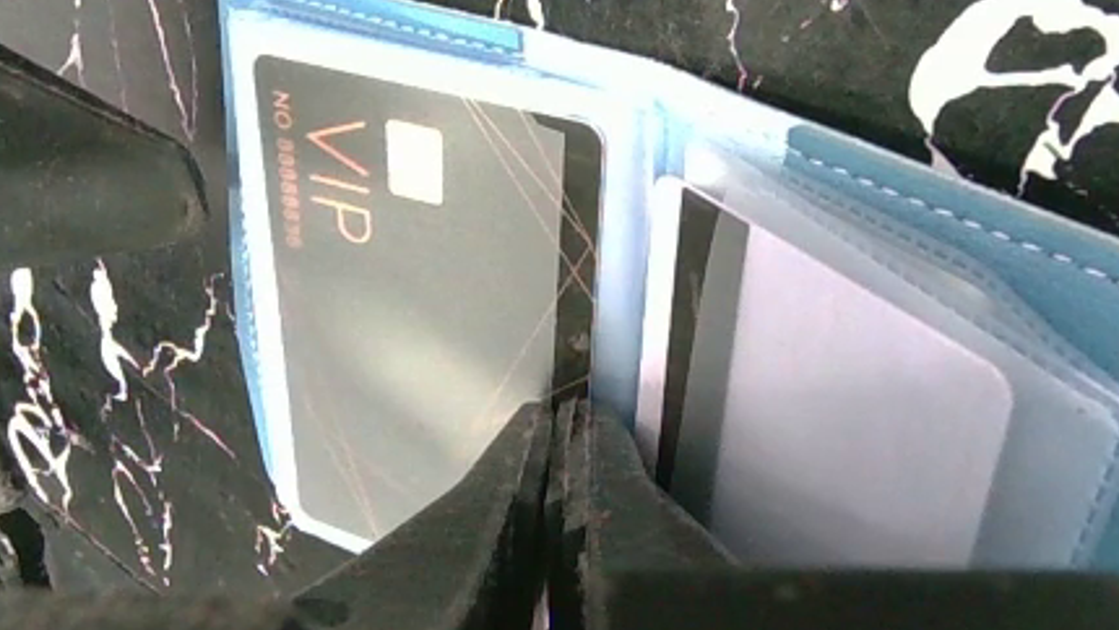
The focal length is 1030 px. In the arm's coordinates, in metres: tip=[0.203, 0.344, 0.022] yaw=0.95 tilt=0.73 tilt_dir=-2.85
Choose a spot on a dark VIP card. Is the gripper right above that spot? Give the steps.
Dark VIP card: at (435, 217)
Going straight down, the gripper lands at: (585, 398)
Offset right in the picture: about -0.017 m
Offset up in the picture: about 0.029 m
Picture right, in the arm's axes = (cos(yaw), sin(yaw)) = (cos(0.95), sin(0.95)) = (0.582, 0.813)
Picture up, in the arm's axes = (-sin(yaw), cos(yaw)) = (-0.813, 0.582)
Move = offset right * picture right + offset up * picture up = -0.017 * (0.582, 0.813) + 0.029 * (-0.813, 0.582) = (-0.033, 0.003) m
New position = tip + move = (0.203, 0.344) + (-0.033, 0.003) = (0.170, 0.347) m
Length of the move = sqrt((-0.033)^2 + 0.003^2) = 0.033 m
Lined up (within 0.02 m)? 0.033 >= 0.02, so no
